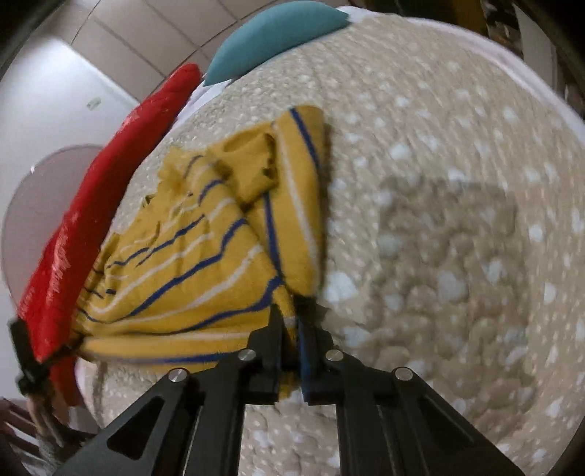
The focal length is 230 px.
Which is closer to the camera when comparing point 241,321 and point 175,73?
point 241,321

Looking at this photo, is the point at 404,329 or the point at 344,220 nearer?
the point at 404,329

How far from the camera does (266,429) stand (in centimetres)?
9.5

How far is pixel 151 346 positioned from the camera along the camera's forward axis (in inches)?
5.66

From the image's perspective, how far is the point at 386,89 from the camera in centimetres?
14.9

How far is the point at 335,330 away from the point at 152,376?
177 millimetres

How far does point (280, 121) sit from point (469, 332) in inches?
7.86

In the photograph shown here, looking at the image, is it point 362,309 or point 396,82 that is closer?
point 362,309

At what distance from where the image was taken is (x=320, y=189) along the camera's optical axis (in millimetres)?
142

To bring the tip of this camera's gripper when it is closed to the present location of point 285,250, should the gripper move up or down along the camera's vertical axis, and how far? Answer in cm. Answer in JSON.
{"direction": "up", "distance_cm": 3.7}

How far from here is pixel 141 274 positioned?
0.179 metres

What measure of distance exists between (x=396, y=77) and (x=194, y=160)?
0.703 ft

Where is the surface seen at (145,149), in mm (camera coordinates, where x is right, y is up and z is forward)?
(-481, 341, 586)

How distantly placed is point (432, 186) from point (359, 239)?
0.172 ft

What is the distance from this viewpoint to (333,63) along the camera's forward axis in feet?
0.732

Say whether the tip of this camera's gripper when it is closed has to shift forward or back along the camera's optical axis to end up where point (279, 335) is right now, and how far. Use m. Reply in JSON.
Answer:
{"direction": "back", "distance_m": 0.040}

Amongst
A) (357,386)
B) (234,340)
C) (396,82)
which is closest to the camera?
(357,386)

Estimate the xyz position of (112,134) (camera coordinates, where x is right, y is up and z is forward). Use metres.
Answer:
(-1.533, 1.012, 1.303)

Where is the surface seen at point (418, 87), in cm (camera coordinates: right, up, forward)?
(11.1, 14.0, 13.0)

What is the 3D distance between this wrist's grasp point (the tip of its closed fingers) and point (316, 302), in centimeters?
2.3

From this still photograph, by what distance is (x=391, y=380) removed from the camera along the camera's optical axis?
6.2 cm

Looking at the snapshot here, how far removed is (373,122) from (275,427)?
0.210m

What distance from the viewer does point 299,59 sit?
0.933 feet

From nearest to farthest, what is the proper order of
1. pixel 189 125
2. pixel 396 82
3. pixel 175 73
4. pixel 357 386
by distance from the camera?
pixel 357 386
pixel 396 82
pixel 189 125
pixel 175 73

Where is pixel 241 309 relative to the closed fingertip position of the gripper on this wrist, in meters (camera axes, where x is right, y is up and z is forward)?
(-0.029, 0.002, 0.000)

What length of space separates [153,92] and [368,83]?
2.387 m

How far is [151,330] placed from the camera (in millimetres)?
155
